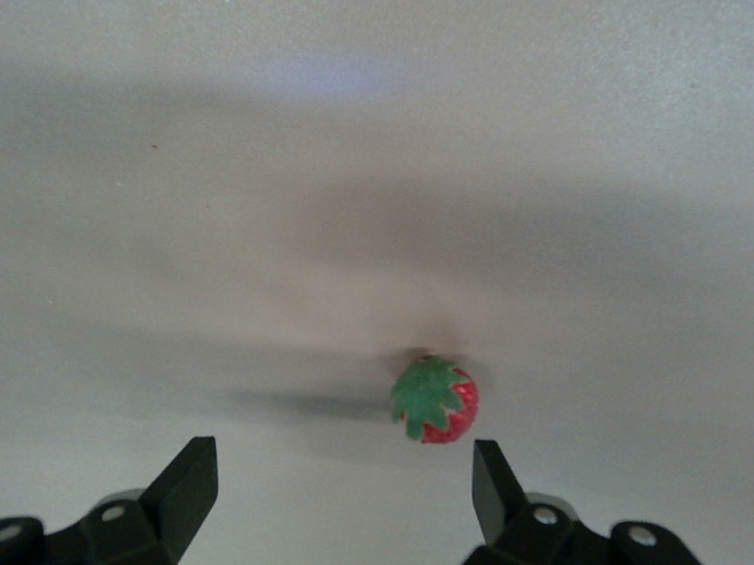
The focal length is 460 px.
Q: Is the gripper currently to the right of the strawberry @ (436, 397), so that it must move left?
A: no
